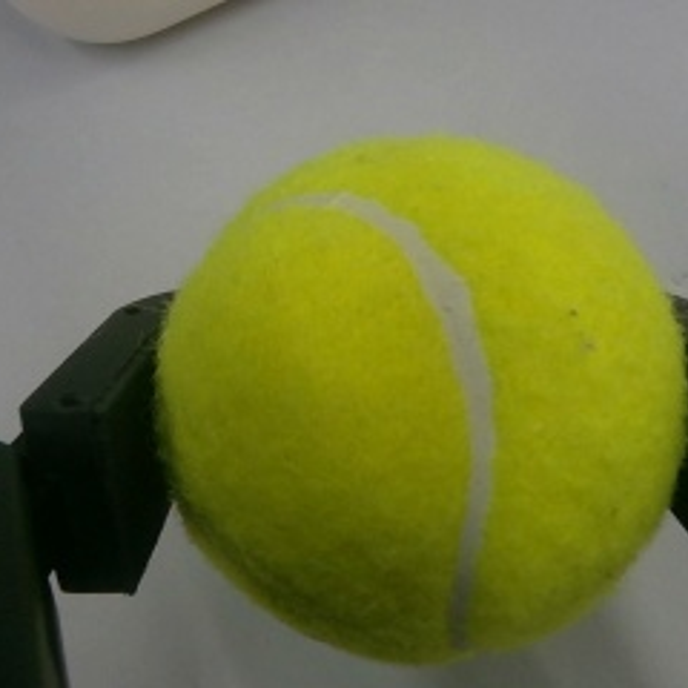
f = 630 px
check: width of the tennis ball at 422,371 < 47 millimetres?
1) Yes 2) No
2
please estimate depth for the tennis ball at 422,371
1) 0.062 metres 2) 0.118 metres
1
